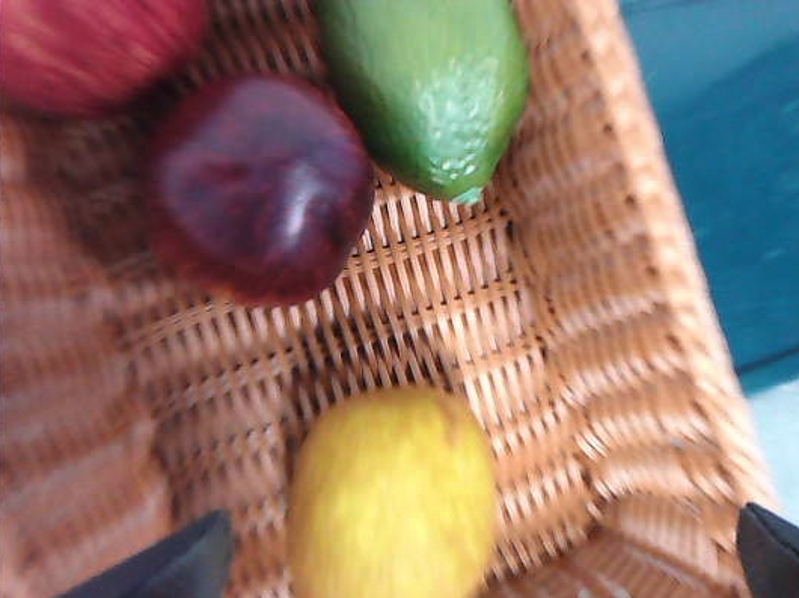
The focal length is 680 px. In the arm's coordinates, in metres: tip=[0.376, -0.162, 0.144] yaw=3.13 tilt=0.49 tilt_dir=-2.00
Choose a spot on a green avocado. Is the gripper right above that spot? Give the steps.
Green avocado: at (428, 83)
Spot straight below the gripper: (444, 494)
Error right in the image ≈ -0.005 m
Error up in the image ≈ 0.108 m
Image right, in the arm's axes = (cos(yaw), sin(yaw)) = (cos(3.13), sin(3.13)) = (-1.000, 0.012)
Image up, in the arm's axes = (-sin(yaw), cos(yaw)) = (-0.012, -1.000)
Move = error right × image right + error up × image up = -0.005 × (-1.000, 0.012) + 0.108 × (-0.012, -1.000) = (0.004, -0.108) m
Target = tip + move = (0.376, -0.162) + (0.004, -0.108) = (0.380, -0.270) m
Distance to move = √(0.004² + (-0.108)²) = 0.108 m
Lined up (within 0.02 m)? 0.108 ≥ 0.02, so no
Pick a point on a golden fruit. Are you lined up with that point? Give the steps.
Golden fruit: at (391, 512)
Spot straight below the gripper: (444, 494)
Error right in the image ≈ -0.014 m
Error up in the image ≈ -0.004 m
Image right, in the arm's axes = (cos(yaw), sin(yaw)) = (cos(3.13), sin(3.13)) = (-1.000, 0.012)
Image up, in the arm's axes = (-sin(yaw), cos(yaw)) = (-0.012, -1.000)
Move = error right × image right + error up × image up = -0.014 × (-1.000, 0.012) + (-0.004) × (-0.012, -1.000) = (0.014, 0.004) m
Target = tip + move = (0.376, -0.162) + (0.014, 0.004) = (0.390, -0.158) m
Distance to move = √(0.014² + 0.004²) = 0.015 m
Lined up (within 0.02 m)? 0.015 < 0.02, so yes
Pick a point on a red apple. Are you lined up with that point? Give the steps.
Red apple: at (85, 45)
Spot straight below the gripper: (444, 494)
Error right in the image ≈ -0.086 m
Error up in the image ≈ 0.107 m
Image right, in the arm's axes = (cos(yaw), sin(yaw)) = (cos(3.13), sin(3.13)) = (-1.000, 0.012)
Image up, in the arm's axes = (-sin(yaw), cos(yaw)) = (-0.012, -1.000)
Move = error right × image right + error up × image up = -0.086 × (-1.000, 0.012) + 0.107 × (-0.012, -1.000) = (0.085, -0.108) m
Target = tip + move = (0.376, -0.162) + (0.085, -0.108) = (0.461, -0.270) m
Distance to move = √(0.085² + (-0.108)²) = 0.137 m
Lined up (within 0.02 m)? 0.137 ≥ 0.02, so no
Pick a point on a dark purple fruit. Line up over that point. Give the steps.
Dark purple fruit: at (263, 184)
Spot straight below the gripper: (444, 494)
Error right in the image ≈ -0.046 m
Error up in the image ≈ 0.075 m
Image right, in the arm's axes = (cos(yaw), sin(yaw)) = (cos(3.13), sin(3.13)) = (-1.000, 0.012)
Image up, in the arm's axes = (-sin(yaw), cos(yaw)) = (-0.012, -1.000)
Move = error right × image right + error up × image up = -0.046 × (-1.000, 0.012) + 0.075 × (-0.012, -1.000) = (0.045, -0.076) m
Target = tip + move = (0.376, -0.162) + (0.045, -0.076) = (0.421, -0.238) m
Distance to move = √(0.045² + (-0.076)²) = 0.088 m
Lined up before the move (within 0.02 m)? 0.088 ≥ 0.02, so no
